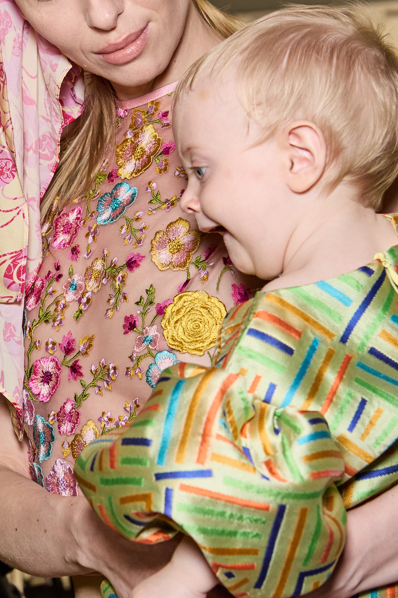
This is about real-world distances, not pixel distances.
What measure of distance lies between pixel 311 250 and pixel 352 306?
0.10 metres

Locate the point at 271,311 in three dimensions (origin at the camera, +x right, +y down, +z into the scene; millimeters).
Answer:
(63, 11, 844)

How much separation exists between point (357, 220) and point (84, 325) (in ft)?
1.28

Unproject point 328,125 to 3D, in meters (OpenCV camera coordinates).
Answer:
(0.13, -0.17, 0.95)

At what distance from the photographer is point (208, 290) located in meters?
1.11

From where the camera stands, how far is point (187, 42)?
4.11ft

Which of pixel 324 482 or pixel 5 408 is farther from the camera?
pixel 5 408

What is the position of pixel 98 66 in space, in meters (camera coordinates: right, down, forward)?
(-0.12, -0.28, 1.19)

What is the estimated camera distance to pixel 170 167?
1224mm

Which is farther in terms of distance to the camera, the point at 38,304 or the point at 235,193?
the point at 38,304

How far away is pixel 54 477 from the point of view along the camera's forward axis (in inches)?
46.4

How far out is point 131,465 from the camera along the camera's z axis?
2.63ft

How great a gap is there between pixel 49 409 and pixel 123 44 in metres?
0.45

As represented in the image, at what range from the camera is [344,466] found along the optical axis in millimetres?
807

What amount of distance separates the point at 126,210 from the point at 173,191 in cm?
7

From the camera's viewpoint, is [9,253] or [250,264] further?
[9,253]

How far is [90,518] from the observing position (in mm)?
992

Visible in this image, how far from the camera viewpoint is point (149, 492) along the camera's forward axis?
786mm

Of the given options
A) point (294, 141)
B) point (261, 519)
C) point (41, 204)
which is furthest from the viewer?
point (41, 204)

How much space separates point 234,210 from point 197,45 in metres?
0.38

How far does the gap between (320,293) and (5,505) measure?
1.68 ft

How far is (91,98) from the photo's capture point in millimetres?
1371

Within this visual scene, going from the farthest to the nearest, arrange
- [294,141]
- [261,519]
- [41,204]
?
[41,204], [294,141], [261,519]
